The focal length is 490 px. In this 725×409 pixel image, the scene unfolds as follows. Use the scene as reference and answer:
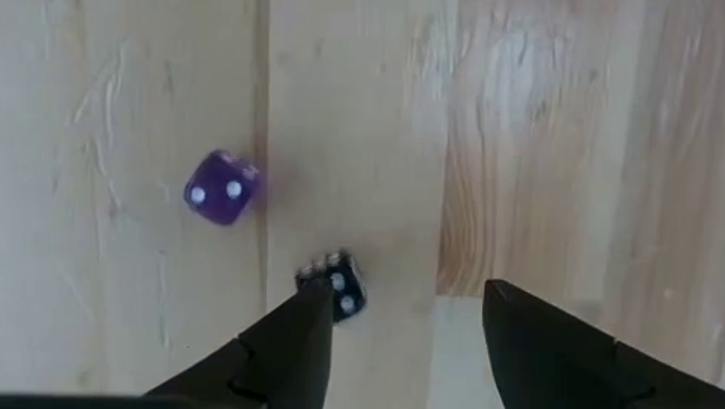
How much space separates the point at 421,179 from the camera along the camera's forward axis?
12.0cm

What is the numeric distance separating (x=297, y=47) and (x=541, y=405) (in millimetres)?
90

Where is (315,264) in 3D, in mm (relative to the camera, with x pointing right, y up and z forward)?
(-12, -15, 124)

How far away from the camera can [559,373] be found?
0.07 m

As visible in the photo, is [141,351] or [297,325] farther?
[141,351]

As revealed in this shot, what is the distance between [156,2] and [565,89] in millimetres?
98

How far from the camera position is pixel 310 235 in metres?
0.12

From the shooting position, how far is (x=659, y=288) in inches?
4.90

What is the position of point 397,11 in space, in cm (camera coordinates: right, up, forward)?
(0.8, 4.5, 11.4)

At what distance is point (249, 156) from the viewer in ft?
0.39

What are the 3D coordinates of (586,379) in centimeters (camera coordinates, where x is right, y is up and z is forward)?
(3.0, -2.4, 6.5)

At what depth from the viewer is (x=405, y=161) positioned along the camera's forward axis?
11.9cm

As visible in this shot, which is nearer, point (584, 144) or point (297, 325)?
point (297, 325)

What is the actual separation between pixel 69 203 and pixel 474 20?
108 mm

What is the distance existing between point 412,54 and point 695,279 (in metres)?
0.09

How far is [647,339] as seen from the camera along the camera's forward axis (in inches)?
5.00

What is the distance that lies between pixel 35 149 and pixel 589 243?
5.50 inches

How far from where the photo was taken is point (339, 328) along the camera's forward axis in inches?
4.99

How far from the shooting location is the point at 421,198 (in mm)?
121

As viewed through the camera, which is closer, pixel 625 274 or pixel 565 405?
pixel 565 405

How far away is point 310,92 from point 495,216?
5.4 cm
